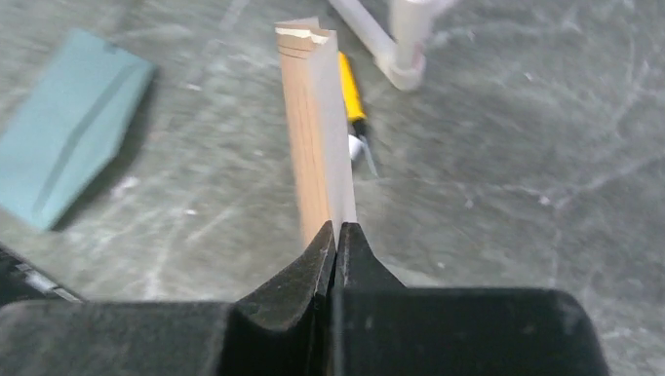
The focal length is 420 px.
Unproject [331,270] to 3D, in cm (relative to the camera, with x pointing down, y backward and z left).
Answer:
(1.9, -10.0, 0.0)

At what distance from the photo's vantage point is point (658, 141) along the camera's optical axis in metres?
0.406

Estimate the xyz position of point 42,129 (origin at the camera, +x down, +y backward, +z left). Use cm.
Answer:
(-6.9, -50.6, 33.5)

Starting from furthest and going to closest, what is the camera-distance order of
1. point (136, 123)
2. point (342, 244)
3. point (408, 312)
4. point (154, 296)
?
1. point (136, 123)
2. point (154, 296)
3. point (342, 244)
4. point (408, 312)

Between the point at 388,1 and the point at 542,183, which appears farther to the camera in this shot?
the point at 388,1

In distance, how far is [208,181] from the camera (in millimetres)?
466

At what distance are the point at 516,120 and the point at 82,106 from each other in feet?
1.602

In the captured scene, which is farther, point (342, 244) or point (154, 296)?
point (154, 296)

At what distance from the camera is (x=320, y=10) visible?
0.484 meters

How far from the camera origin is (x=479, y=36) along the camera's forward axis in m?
0.452

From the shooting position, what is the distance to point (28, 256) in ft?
1.578

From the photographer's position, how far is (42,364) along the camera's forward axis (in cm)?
3.2

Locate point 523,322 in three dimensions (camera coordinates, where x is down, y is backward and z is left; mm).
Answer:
(10, -32, -15)

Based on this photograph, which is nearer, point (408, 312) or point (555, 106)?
point (408, 312)

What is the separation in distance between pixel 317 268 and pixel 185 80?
1.473 feet

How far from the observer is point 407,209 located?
1.412 feet

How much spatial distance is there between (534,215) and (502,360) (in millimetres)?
426

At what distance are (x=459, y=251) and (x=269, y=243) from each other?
7.62 inches

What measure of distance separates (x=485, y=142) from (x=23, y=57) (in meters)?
0.552

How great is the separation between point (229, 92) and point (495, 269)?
34.2 cm

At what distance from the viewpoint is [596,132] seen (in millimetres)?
416

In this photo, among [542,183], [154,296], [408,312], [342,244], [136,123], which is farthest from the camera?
[136,123]

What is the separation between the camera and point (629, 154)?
1.338ft
